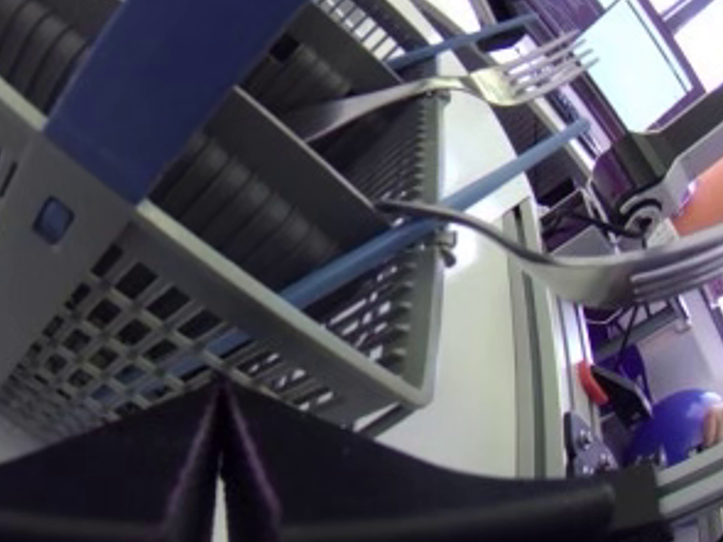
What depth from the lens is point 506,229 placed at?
0.572 m

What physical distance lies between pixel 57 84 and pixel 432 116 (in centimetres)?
13.2

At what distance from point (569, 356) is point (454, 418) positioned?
0.149m

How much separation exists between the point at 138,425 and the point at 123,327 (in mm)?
31

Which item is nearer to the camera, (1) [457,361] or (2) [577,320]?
(1) [457,361]

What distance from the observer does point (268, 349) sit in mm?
99

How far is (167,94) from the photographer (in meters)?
0.059

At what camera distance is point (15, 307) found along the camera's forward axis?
0.303 feet

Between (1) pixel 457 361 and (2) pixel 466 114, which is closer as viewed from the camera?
(1) pixel 457 361

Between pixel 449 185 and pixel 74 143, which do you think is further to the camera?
pixel 449 185

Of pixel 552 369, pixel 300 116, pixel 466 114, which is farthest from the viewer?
pixel 466 114

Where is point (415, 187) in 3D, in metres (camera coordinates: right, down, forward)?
(0.016, -0.024, 0.164)

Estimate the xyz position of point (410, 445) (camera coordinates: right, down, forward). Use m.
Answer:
(0.029, 0.093, 0.291)

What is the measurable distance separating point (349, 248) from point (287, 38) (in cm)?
10.7

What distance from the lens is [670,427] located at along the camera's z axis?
2.201m

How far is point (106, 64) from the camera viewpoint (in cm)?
5.6

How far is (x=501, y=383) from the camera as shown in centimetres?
40.5

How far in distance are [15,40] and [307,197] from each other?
0.082 meters

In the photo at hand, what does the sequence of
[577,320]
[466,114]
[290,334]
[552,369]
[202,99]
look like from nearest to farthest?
[202,99] < [290,334] < [552,369] < [577,320] < [466,114]

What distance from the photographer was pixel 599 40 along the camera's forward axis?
1715 millimetres

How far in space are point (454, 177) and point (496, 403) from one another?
0.808ft

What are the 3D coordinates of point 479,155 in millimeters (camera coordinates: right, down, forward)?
(147, -136, 658)

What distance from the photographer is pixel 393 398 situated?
10.6 centimetres
